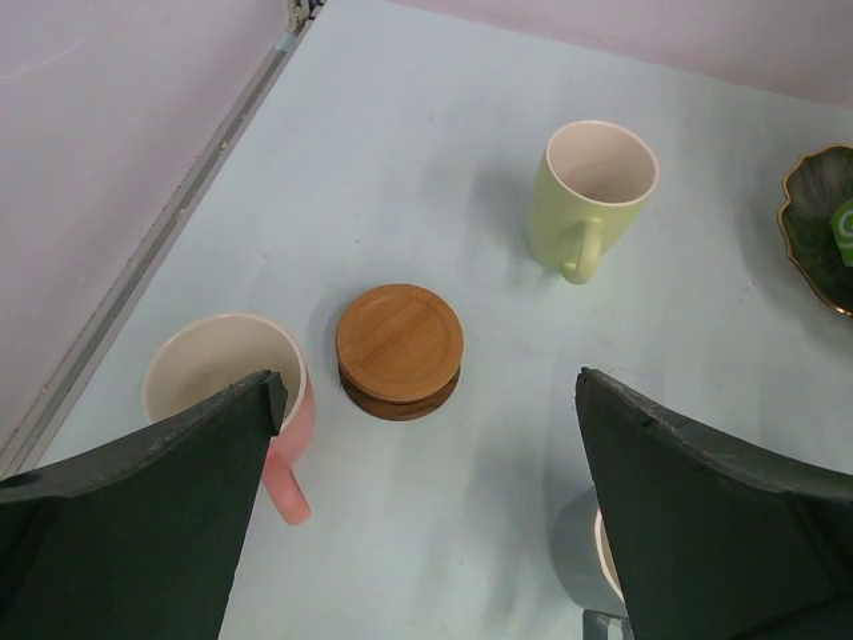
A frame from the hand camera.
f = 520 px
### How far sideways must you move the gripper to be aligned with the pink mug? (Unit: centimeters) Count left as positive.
11.8

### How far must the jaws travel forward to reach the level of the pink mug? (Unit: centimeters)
10.0

